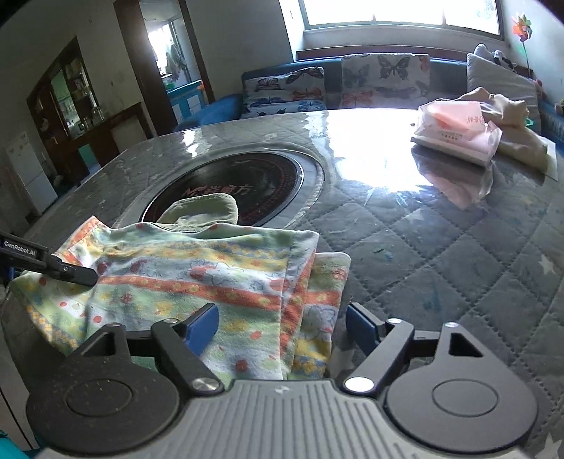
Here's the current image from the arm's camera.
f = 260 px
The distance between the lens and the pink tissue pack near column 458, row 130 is 26 centimeters.
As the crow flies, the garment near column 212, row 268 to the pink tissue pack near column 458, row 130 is 34 centimeters.
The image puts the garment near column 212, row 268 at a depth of 19 centimeters.
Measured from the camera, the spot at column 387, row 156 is 32 centimeters away.
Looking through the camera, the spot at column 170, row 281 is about 19 centimeters away.
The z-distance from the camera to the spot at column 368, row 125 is 42 centimeters.
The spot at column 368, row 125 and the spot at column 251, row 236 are 34 centimeters apart.
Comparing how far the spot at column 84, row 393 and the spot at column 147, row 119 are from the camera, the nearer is the spot at column 84, row 393.
